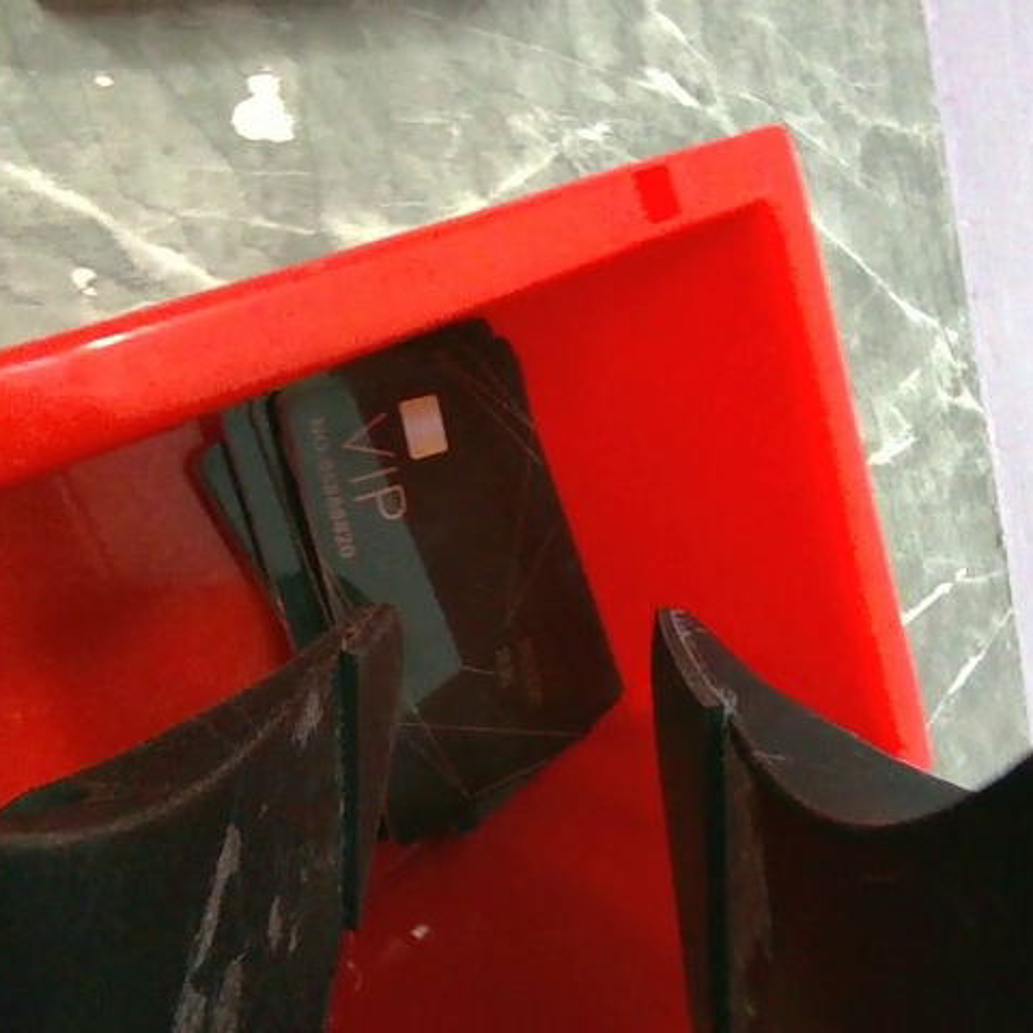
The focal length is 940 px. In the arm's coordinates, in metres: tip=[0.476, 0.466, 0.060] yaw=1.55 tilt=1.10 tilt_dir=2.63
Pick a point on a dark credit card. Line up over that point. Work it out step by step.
Dark credit card: pixel (407, 440)
Spot straight below the gripper: (375, 613)
Offset right in the picture ≈ 0.000 m
Offset up in the picture ≈ 0.033 m
Picture right, in the arm's axes = (cos(yaw), sin(yaw)) = (cos(1.55), sin(1.55)) = (0.021, 1.000)
Picture up, in the arm's axes = (-sin(yaw), cos(yaw)) = (-1.000, 0.021)
Move = offset right * picture right + offset up * picture up = 0.000 * (0.021, 1.000) + 0.033 * (-1.000, 0.021) = (-0.033, 0.001) m
Goal = tip + move = (0.476, 0.466) + (-0.033, 0.001) = (0.443, 0.467) m
Distance to move = sqrt((-0.033)^2 + 0.001^2) = 0.033 m
Lined up already (within 0.02 m)? 0.033 >= 0.02, so no
